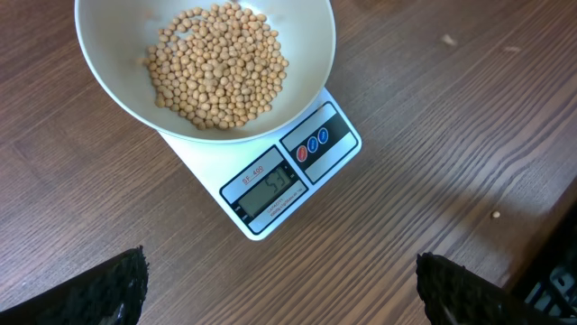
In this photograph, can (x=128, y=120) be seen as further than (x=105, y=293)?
Yes

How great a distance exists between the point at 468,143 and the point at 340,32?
7.97 inches

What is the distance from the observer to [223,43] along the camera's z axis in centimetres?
25.3

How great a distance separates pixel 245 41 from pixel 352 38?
0.14 m

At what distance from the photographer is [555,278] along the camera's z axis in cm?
32.7

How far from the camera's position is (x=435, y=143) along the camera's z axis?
341 mm

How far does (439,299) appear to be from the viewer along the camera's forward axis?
0.09 metres

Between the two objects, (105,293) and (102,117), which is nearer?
(105,293)

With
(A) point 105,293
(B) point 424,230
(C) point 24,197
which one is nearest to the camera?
(A) point 105,293

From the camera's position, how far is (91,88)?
0.869 ft

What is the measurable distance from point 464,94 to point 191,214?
346 mm

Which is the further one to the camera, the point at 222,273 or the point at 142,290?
the point at 222,273

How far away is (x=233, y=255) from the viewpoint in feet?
0.91

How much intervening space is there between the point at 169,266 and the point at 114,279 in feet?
0.67

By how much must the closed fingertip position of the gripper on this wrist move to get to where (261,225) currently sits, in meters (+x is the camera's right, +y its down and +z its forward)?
(-0.025, 0.023, 0.175)

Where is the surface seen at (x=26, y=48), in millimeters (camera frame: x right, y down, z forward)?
(-233, -102, 257)

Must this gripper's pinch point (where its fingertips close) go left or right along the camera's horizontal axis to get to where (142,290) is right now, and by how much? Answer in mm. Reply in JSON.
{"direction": "left", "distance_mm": 47}

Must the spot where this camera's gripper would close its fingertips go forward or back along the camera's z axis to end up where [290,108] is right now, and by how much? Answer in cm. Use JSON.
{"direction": "forward", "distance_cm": 13.2}

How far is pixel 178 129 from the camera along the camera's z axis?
21.1cm

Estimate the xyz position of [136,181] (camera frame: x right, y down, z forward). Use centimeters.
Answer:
(-13.9, 1.6, 26.4)

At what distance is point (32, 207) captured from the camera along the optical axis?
0.802 ft

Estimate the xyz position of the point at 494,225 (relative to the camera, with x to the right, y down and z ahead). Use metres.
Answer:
(0.245, 0.074, 0.346)

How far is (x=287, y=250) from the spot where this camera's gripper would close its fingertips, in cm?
20.0

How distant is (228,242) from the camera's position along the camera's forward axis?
10.89 inches

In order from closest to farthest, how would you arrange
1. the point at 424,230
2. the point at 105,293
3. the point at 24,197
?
the point at 105,293
the point at 24,197
the point at 424,230

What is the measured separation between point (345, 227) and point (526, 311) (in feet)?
0.81

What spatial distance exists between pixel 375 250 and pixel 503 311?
0.26m
